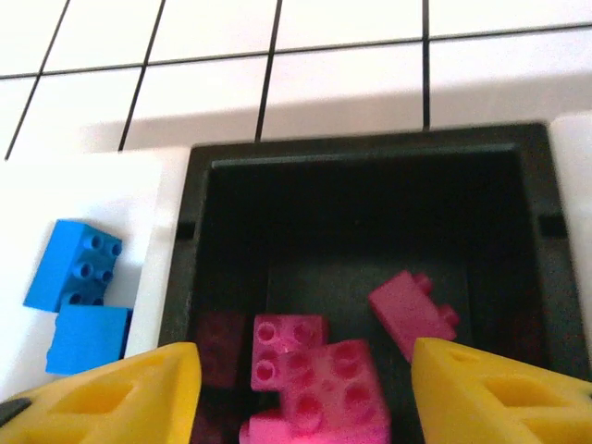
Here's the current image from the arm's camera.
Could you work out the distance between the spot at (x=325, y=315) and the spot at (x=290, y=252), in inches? The distance is about 1.5in.
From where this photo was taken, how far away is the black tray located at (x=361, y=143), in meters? It's roughly 0.122m from the lens.
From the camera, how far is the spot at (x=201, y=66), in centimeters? I'd estimate 25.8cm.
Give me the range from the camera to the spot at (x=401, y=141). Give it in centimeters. Approximately 11.9cm.
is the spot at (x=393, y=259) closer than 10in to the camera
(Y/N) Y
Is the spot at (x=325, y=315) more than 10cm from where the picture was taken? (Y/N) Y
